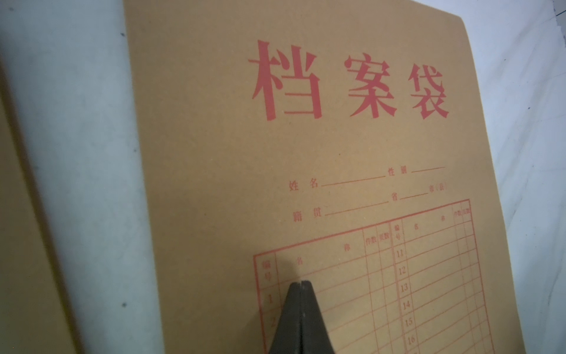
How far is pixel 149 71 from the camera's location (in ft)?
0.263

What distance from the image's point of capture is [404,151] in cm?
12.9

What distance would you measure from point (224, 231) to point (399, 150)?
0.373 ft

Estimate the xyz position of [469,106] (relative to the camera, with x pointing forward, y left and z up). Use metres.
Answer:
(0.163, -0.145, 0.055)

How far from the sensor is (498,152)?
178 millimetres

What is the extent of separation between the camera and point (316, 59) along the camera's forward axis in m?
0.110

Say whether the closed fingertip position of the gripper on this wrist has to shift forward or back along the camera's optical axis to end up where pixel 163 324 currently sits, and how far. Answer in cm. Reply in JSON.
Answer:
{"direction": "back", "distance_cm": 2.0}

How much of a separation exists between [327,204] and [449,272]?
0.351ft

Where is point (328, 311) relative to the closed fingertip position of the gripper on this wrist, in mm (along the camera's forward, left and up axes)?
(5, -18, -13)

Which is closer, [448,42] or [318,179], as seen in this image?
[318,179]

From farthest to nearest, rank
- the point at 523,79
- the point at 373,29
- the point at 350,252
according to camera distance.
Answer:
the point at 523,79 > the point at 373,29 > the point at 350,252

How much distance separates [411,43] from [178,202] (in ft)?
0.577

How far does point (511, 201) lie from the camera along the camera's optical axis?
181mm

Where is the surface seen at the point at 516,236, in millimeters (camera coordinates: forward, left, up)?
(180, -204, -50)

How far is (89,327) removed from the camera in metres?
0.069

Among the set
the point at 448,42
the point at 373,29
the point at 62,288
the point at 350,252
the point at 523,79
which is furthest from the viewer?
the point at 523,79

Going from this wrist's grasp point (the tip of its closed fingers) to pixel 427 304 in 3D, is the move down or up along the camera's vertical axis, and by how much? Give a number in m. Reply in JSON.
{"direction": "down", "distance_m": 0.026}

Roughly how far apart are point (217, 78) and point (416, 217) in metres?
0.138

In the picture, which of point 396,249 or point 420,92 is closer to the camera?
point 396,249

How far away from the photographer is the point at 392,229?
0.120 m

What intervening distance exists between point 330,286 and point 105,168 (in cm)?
10.8

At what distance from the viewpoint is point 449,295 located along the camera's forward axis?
0.136 m

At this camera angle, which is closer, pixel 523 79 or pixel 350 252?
pixel 350 252

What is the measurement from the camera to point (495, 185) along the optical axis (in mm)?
168

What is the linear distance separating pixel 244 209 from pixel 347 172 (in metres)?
0.059

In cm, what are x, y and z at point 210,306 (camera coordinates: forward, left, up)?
(8.1, 3.4, -4.9)

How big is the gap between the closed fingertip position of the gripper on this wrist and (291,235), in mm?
24
